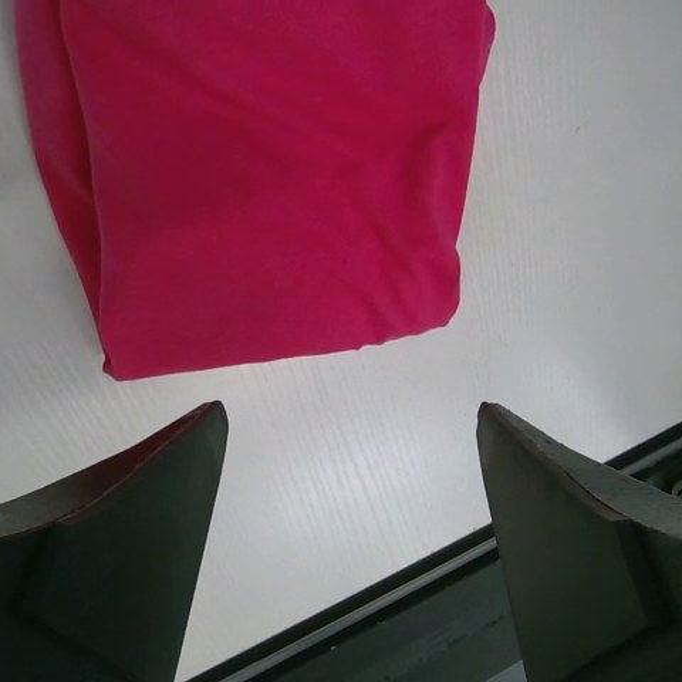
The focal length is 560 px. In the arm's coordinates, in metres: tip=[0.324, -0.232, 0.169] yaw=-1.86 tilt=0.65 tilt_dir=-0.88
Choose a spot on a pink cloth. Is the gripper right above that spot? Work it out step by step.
Pink cloth: pixel (253, 162)
Going straight down, the gripper lands at: (259, 310)
Error right in the image ≈ 0.002 m
Error up in the image ≈ 0.060 m
Image right, in the arm's axes = (cos(yaw), sin(yaw)) = (cos(-1.86), sin(-1.86)) = (-0.285, -0.958)
Image up, in the arm's axes = (-sin(yaw), cos(yaw)) = (0.958, -0.285)
Move = error right · image right + error up · image up = 0.002 · (-0.285, -0.958) + 0.060 · (0.958, -0.285) = (0.057, -0.019) m
New position = tip + move = (0.324, -0.232) + (0.057, -0.019) = (0.381, -0.251) m
Distance to move = √(0.057² + (-0.019)²) = 0.060 m
Lined up (within 0.02 m)? 0.060 ≥ 0.02, so no
